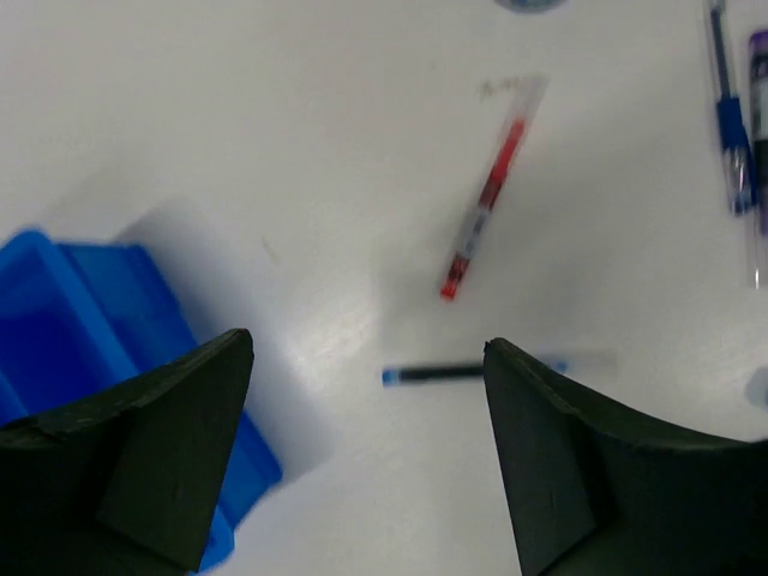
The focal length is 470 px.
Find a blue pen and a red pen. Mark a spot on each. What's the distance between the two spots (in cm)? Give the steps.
Blue pen: at (737, 155), depth ≈ 26.0 cm
Red pen: at (532, 87), depth ≈ 27.9 cm
Gap in the image plane ≈ 11.8 cm
Depth gap = 27.9 - 26.0 = 1.9 cm
Total distance = sqrt(gap in the image plane^2 + depth gap^2) = sqrt(11.8^2 + 1.9^2) = 12.0 cm
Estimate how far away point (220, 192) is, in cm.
31.2
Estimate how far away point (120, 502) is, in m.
0.080
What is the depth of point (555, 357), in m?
0.286
